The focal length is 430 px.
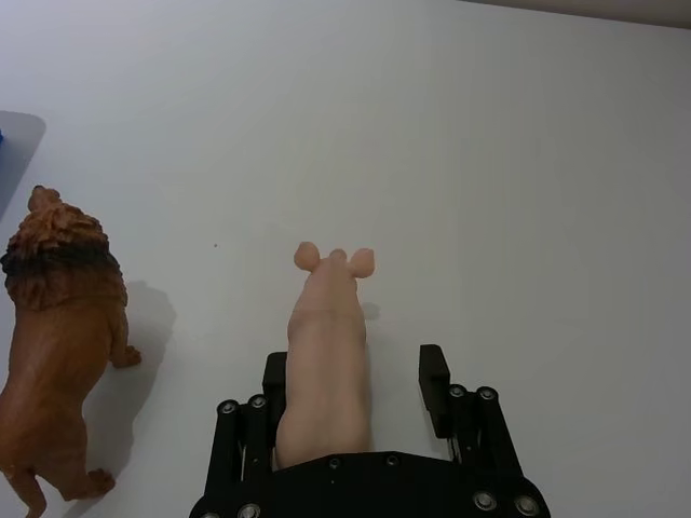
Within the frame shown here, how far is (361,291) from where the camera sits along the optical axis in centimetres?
20.8

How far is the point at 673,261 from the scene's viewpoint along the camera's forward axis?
9.51 inches

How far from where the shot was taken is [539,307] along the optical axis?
8.46 inches

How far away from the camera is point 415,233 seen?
9.13 inches

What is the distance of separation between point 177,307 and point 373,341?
91 millimetres

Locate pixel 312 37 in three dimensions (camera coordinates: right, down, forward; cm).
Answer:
(-2.3, -17.0, 32.3)

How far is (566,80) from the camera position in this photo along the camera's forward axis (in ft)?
1.085

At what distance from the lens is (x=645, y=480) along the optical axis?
174mm

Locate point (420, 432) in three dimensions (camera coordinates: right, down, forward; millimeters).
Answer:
(32, 72, 175)

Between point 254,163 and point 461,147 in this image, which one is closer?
point 254,163

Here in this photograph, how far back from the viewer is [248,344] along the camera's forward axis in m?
0.188

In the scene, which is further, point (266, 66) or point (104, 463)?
point (266, 66)

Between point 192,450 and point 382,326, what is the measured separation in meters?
0.095

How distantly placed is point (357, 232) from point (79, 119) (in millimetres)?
181

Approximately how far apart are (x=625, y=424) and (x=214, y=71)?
0.310m

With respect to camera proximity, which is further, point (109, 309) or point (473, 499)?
point (109, 309)

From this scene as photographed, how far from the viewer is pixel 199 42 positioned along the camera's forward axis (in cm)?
30.5
